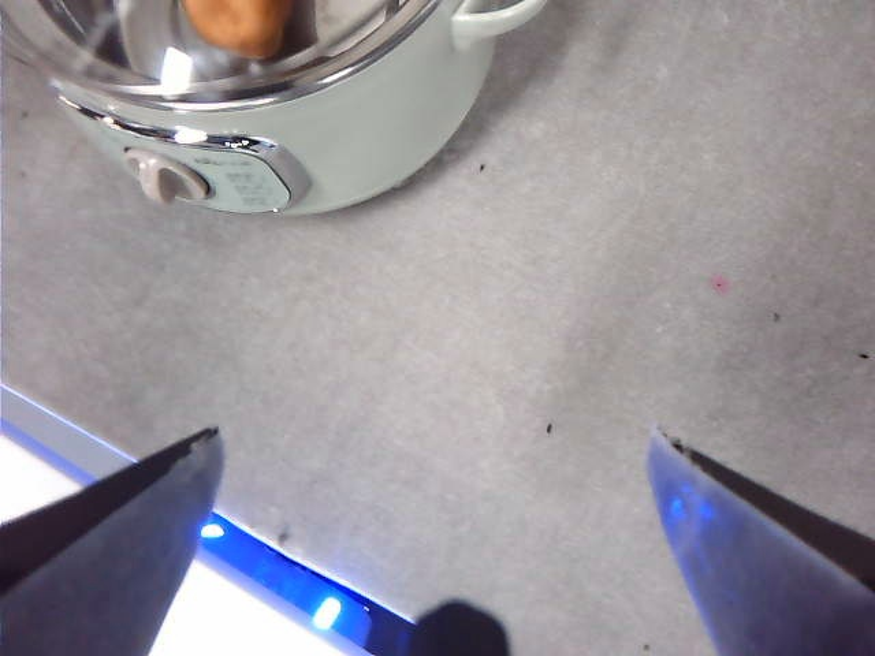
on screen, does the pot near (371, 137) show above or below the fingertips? In the shot, the pot near (371, 137) is above the fingertips.
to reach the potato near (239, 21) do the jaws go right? nope
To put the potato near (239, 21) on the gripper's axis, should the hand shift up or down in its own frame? In the gripper's frame, pointing straight at the potato near (239, 21) requires the gripper to move up.
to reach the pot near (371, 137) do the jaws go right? nope
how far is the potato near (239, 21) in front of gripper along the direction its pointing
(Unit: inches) Moving straight along its axis, the tool tip reaches the level of the potato near (239, 21) after 8.4 in.
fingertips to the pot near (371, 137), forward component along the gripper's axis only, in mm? The remaining forward travel before the fingers are even with the pot near (371, 137) is 201 mm.
